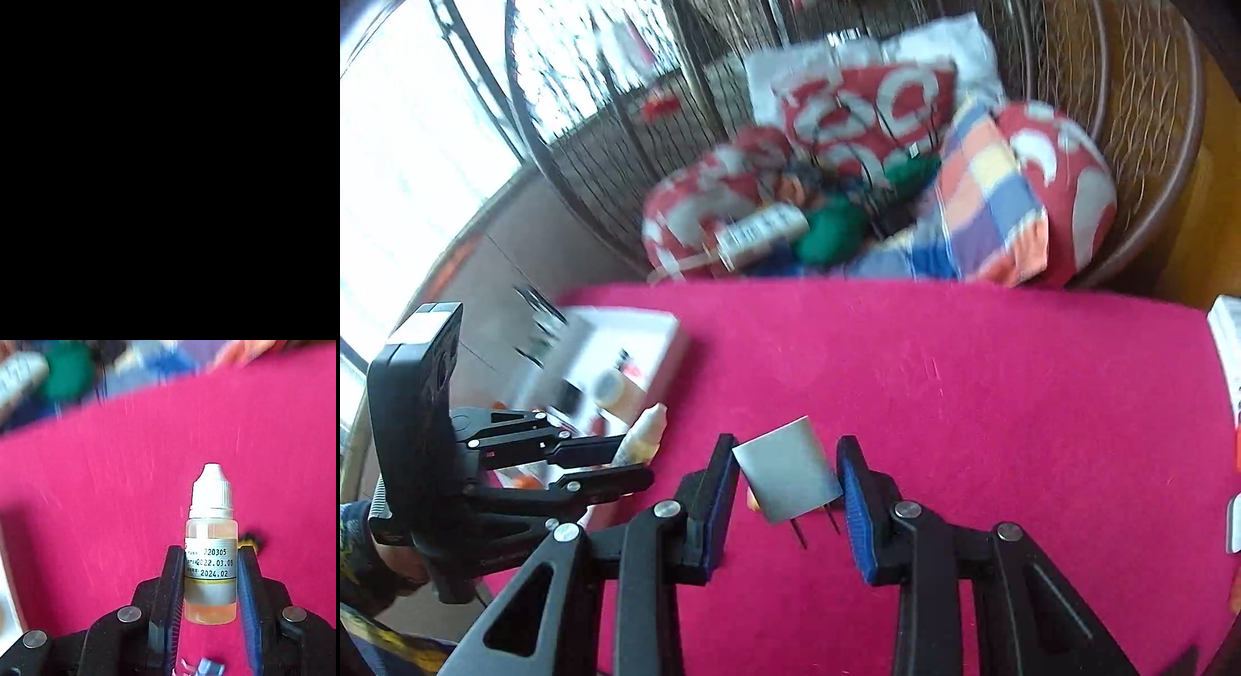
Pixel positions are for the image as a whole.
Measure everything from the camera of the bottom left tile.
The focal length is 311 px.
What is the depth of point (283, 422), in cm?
36.6
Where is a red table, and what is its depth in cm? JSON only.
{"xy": [313, 475], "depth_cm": 33.0}
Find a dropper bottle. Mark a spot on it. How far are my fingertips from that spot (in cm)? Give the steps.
Where the fingertips would meet: at (208, 563), depth ~ 13.1 cm
Dropper bottle: at (211, 550), depth ~ 10.8 cm
Ahead = object depth - fingertip depth = 10.8 - 13.1 = -2.3 cm
Right of the fingertips ~ 0.1 cm
Down from the fingertips ~ -1.1 cm
Straight-line distance = sqrt(ahead**2 + right**2 + down**2) = sqrt((-2.3)**2 + 0.1**2 + (-1.1)**2) = 2.6 cm
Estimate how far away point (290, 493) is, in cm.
31.6
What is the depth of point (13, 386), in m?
0.32
